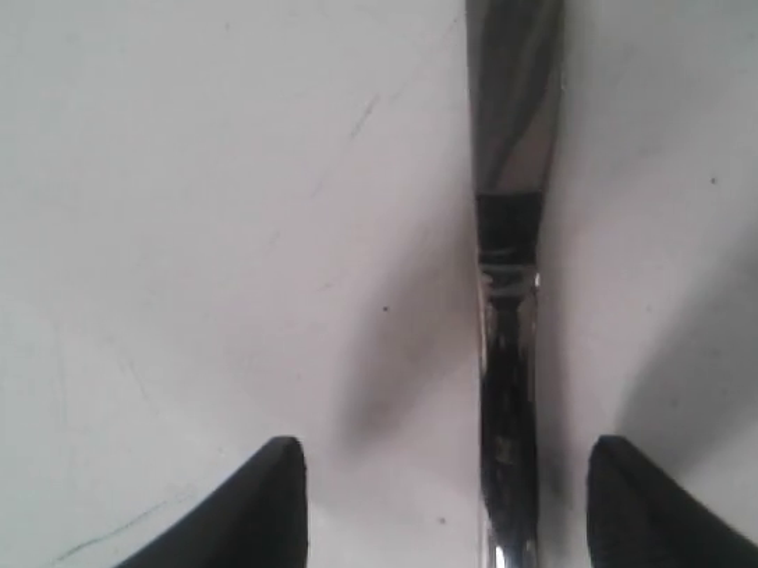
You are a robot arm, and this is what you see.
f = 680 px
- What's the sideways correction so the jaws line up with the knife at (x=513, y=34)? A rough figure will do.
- right by 0.01 m
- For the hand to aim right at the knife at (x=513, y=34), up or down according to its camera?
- up
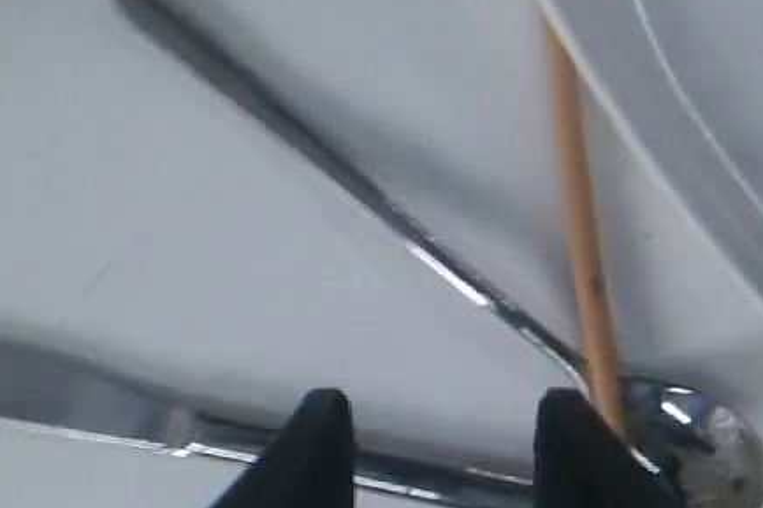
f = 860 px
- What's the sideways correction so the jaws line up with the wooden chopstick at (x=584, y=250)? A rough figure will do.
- right by 0.04 m
